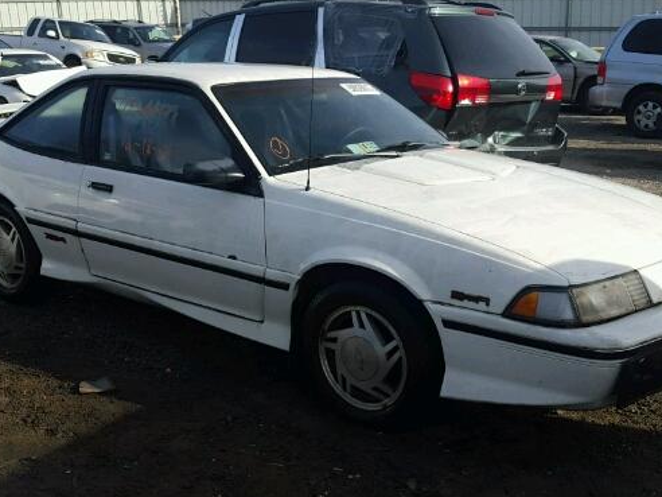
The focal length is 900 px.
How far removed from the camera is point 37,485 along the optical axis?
136 inches

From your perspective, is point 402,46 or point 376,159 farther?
point 402,46

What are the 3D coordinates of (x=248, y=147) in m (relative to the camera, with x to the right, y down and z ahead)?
(-0.39, -0.48, 4.25)

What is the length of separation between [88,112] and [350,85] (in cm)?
146

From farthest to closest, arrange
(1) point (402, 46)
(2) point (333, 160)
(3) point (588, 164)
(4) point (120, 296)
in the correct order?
(3) point (588, 164) > (1) point (402, 46) > (4) point (120, 296) > (2) point (333, 160)

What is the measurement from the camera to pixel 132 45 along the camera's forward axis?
86.0 ft

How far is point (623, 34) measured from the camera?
1439cm

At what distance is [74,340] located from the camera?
5.03m

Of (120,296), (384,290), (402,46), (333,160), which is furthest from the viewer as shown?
(402,46)

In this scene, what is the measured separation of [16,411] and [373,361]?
1.68 meters

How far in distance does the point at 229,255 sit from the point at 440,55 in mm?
3567

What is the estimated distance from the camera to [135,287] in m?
4.74

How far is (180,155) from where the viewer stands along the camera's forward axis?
451cm

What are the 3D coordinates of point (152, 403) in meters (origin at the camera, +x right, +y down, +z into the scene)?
(-0.83, 0.72, 4.20)

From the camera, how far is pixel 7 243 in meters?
5.47

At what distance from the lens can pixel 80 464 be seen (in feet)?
11.9

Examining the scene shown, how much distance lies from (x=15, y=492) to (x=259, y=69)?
8.51 feet

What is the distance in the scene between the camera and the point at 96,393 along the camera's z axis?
4.29 meters

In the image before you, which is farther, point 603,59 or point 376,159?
point 603,59

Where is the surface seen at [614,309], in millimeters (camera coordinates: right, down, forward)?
(1067, 228, 3390)

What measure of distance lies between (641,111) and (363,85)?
33.4ft

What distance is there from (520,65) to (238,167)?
4073 mm
